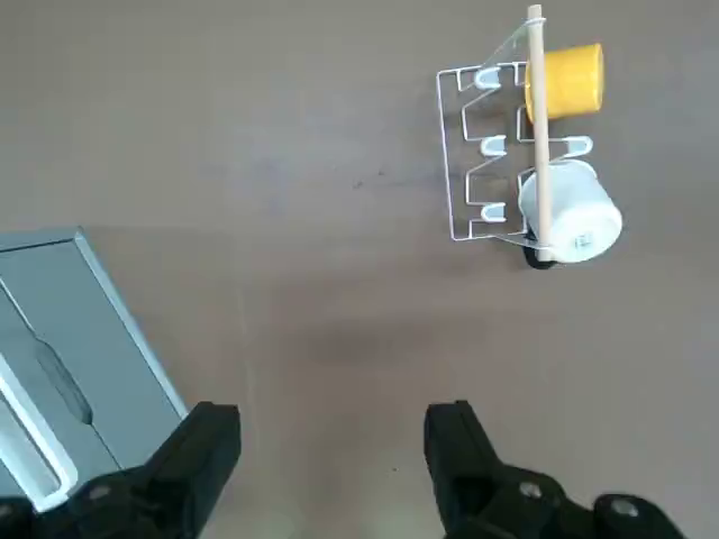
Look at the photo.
need distance the white mug at (x=574, y=219) to the cabinet at (x=80, y=349)
Give it in inches. Round it.
Answer:
23
Which one is closer to the lens, pixel (x=601, y=414) or the yellow cup at (x=567, y=80), in this image?
Answer:
yellow cup at (x=567, y=80)
Is it pixel (x=503, y=408) or the white mug at (x=574, y=219) that's closer to the camera?
Answer:
white mug at (x=574, y=219)
The cabinet at (x=80, y=349) — depth in inches? Round it.
Answer:
20
How much is the distance from pixel (x=601, y=414) to the yellow cup at (x=567, y=80) in inches? Round it.
Answer:
20
Which sits further from the lens, pixel (x=38, y=357) or pixel (x=73, y=19)?
Answer:
pixel (x=73, y=19)
Can you tell how far pixel (x=148, y=24) is from the camera in inches? Round it.
Answer:
22
